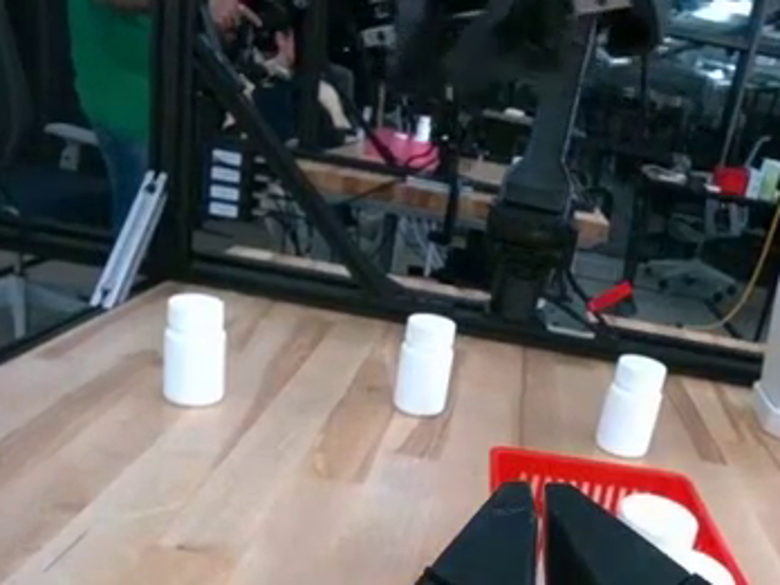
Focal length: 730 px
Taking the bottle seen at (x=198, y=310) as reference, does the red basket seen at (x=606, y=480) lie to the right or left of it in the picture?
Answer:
right
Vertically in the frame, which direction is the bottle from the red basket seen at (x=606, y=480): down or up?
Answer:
up
